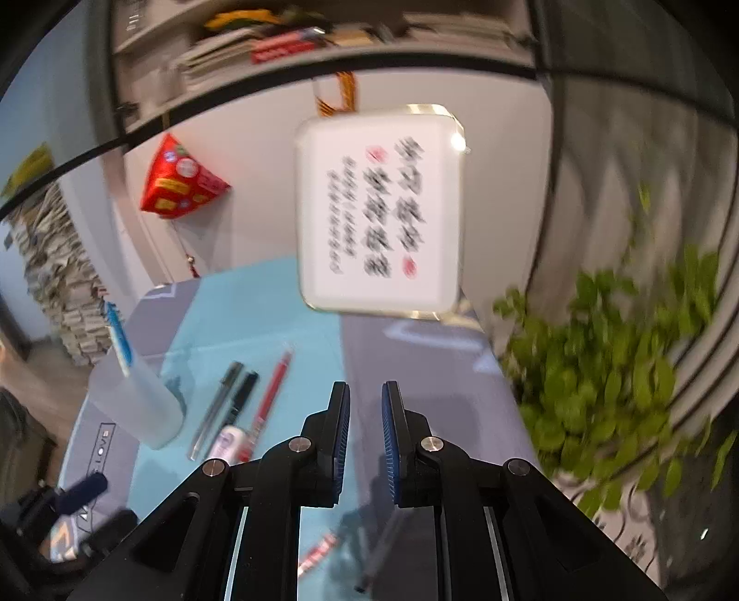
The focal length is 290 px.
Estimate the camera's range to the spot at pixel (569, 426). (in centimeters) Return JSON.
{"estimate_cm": 37.8}
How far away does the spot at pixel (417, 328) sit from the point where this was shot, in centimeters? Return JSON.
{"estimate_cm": 31.7}
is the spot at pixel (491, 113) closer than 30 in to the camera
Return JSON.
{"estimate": true}
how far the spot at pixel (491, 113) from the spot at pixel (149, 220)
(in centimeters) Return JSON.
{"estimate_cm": 87.6}
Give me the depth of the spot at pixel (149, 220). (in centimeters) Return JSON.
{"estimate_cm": 56.2}
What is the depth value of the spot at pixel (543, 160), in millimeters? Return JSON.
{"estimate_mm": 528}
